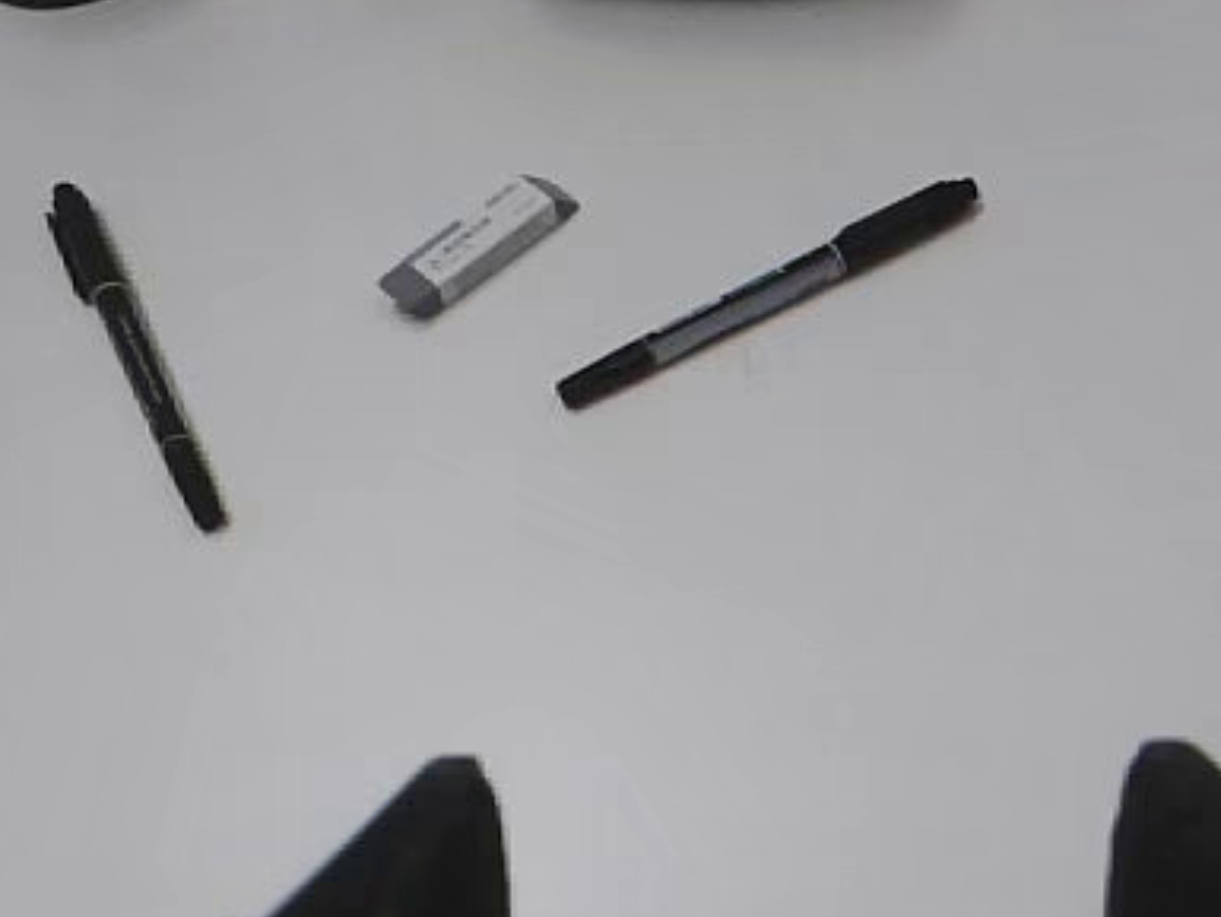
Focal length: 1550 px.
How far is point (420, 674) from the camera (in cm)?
38.6
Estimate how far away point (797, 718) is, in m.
0.375
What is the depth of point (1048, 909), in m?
0.348
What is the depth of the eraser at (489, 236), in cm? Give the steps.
True size: about 5.9 cm
Edge pixels: (397, 303), (557, 188)
Size in pixels = sqrt((557 - 397)^2 + (303 - 188)^2) = 197 px
Depth = focal length * true size / size in pixels = 1550 * 5.9 / 197 = 46.4 cm
